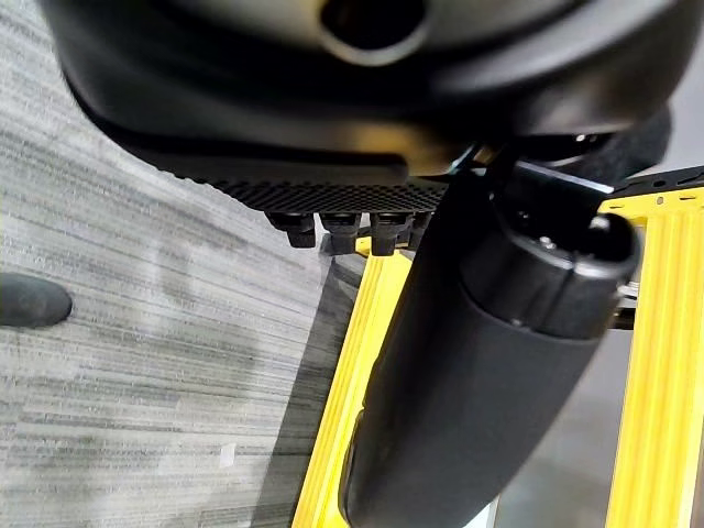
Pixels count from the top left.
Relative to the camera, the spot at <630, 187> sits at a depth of 343 millimeters.
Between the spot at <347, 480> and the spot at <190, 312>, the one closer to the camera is the spot at <347, 480>.
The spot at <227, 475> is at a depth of 598 millimeters.
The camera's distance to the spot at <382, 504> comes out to 80 millimeters.
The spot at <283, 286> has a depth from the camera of 647 millimeters.
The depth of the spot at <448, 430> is 65 millimeters.
